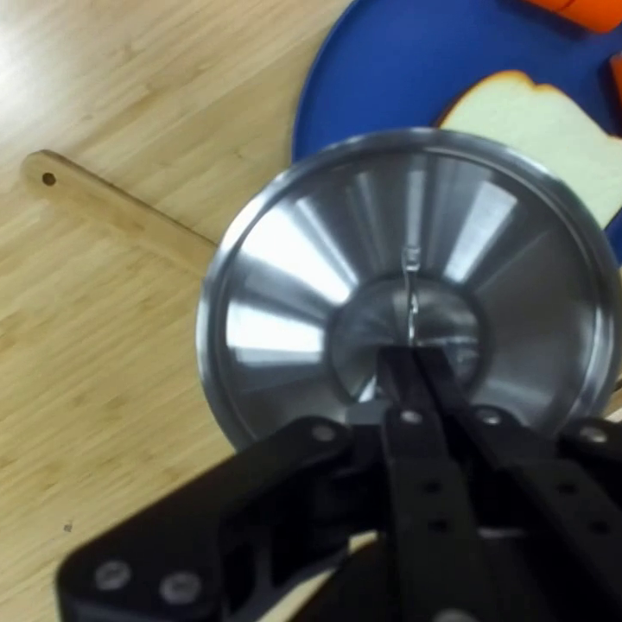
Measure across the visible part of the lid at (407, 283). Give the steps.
Real size ~ 12.1 cm
Edge pixels: (201, 293), (618, 273)
Size in the image = sqrt((618 - 201)**2 + (293 - 273)**2) = 417 px
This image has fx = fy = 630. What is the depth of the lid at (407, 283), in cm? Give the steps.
Distance = focal length * real size / size in the image = 630 * 12.1 / 417 = 18.3 cm
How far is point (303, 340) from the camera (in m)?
0.191
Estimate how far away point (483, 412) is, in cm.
13.0
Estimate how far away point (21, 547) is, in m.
0.476
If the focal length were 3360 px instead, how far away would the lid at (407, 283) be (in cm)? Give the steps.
Distance = focal length * real size / size in the image = 3360 * 12.1 / 417 = 97.5 cm
